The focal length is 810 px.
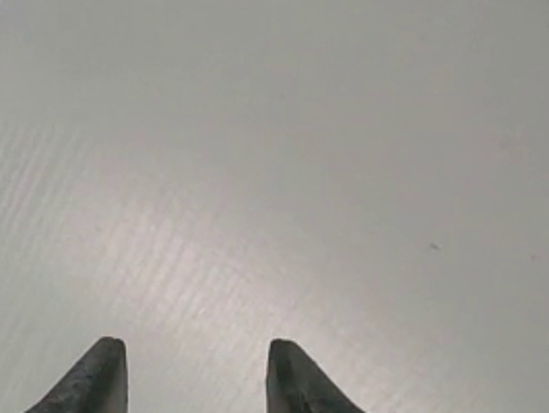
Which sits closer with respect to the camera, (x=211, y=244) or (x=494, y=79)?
(x=494, y=79)

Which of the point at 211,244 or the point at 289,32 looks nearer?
the point at 289,32

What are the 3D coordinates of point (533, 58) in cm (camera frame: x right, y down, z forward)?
(6.4, -3.6, 20.9)

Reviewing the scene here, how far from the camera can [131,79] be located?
254 millimetres

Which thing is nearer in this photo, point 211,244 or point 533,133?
point 533,133

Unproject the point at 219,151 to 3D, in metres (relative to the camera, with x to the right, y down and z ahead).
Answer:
(-0.017, -0.016, 0.248)

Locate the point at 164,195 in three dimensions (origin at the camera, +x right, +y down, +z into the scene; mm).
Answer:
(-36, -3, 259)

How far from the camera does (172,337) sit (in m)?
0.272

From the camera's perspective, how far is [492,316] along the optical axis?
229 millimetres

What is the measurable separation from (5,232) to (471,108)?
169 mm

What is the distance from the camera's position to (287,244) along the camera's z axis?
247mm

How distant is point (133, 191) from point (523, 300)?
124 mm

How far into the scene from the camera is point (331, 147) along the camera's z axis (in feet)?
0.769

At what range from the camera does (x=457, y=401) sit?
0.238 meters

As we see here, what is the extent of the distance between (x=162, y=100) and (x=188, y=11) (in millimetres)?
28

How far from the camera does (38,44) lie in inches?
10.39

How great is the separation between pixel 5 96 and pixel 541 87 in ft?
0.565

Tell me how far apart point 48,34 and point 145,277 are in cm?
8.6

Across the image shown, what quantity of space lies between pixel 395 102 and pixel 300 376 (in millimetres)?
121

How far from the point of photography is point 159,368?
27.7cm

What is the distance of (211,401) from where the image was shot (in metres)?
0.272
